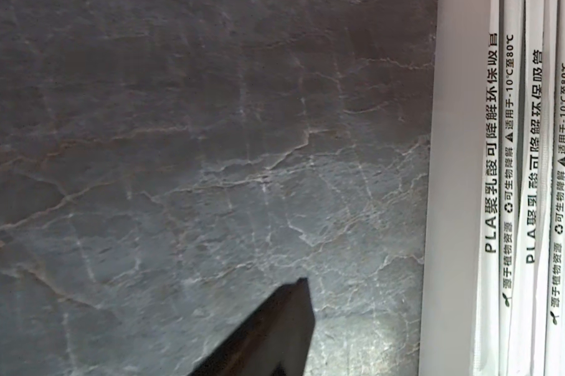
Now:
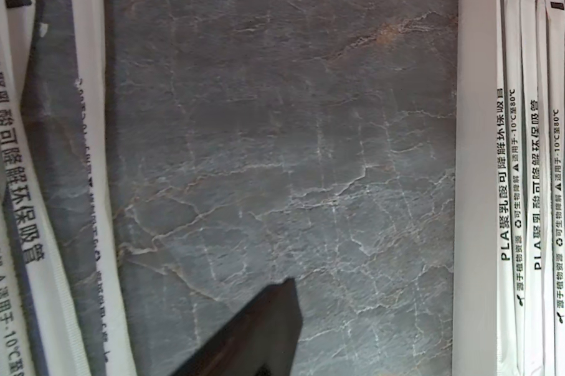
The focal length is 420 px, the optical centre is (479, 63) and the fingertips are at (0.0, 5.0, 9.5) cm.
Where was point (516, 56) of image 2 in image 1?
out of view
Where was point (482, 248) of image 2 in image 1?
[461, 236]
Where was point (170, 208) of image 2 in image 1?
[20, 187]
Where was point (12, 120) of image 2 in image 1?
out of view
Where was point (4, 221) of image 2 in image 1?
out of view
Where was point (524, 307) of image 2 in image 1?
[510, 308]
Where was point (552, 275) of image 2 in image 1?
[547, 268]
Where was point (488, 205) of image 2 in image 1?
[472, 184]
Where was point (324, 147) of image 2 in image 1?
[250, 106]
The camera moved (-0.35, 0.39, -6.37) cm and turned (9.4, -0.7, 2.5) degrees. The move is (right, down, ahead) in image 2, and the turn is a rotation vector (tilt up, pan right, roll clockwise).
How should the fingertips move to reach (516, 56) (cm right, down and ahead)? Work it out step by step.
In image 1: out of view, so can't triangulate
Estimated depth ≈ 26.3 cm
Right of the camera = (x - centre x) × depth / focal length = (516 - 479) × 26.3 / 420 = 2.3 cm
Down from the camera = (y - centre y) × depth / focal length = (56 - 63) × 26.3 / 420 = -0.4 cm
From the fingertips = (right, down, depth) - fingertips = (2.3, -0.4, 26.3) - (0.0, 5.0, 9.5) = (2.3, -5.4, 16.8) cm
Would closing now pinch that exact spot? no
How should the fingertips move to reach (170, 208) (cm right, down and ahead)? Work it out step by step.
In image 1: (20, 187)
Lens distortion: small
Without the rotation = (20, 187) rotated by (-9.4, 0.7, -2.5) degrees = (8, 286)
Parallax in x = 8 - 170 = -162 px
Pixels from centre = 8 - 479 = -471 px
Depth = (focal length × move right - pixels from centre × move ahead) / parallax = (420 × (-0.35) - (-471) × (-6.37)) / (-162) = (-147 - 3000.27) / (-162) = -3147.27 / (-162) = 19.4 cm
Right of the camera ≈ -14.3 cm
Down from the camera ≈ 6.3 cm
From the fingertips = (right, down, depth) - fingertips = (-14.3, 6.3, 19.4) - (0.0, 5.0, 9.5) = (-14.3, 1.3, 9.9) cm
Would closing now pinch that exact spot? no
